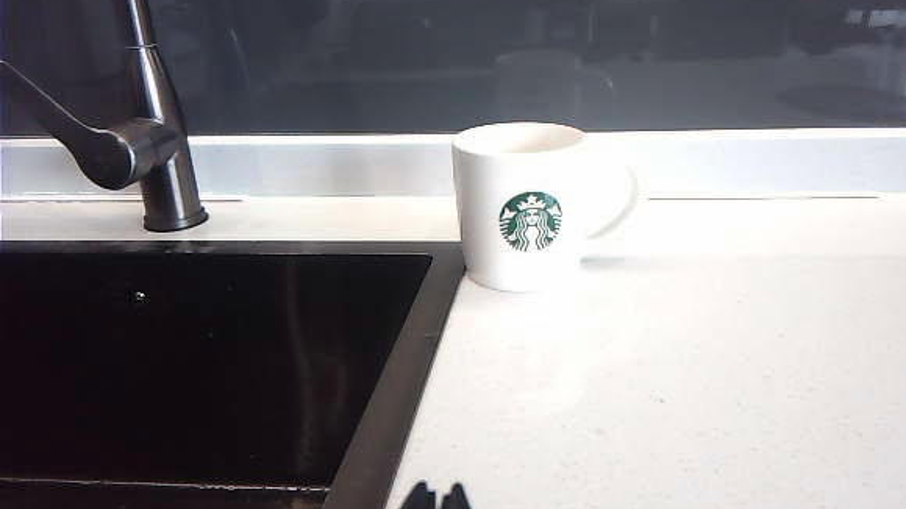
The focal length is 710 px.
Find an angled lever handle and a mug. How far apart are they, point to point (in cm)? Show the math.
Angled lever handle: pixel (116, 155), depth ≈ 49.4 cm
Mug: pixel (525, 177), depth ≈ 41.5 cm
Offset across the image ≈ 28.2 cm
Depth offset = 49.4 - 41.5 = 7.9 cm
Straight-line distance = √(offset across the image² + depth offset²) = √(28.2² + 7.9²) = 29.3 cm
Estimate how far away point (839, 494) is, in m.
0.274
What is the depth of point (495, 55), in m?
0.596
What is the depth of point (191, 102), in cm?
62.6
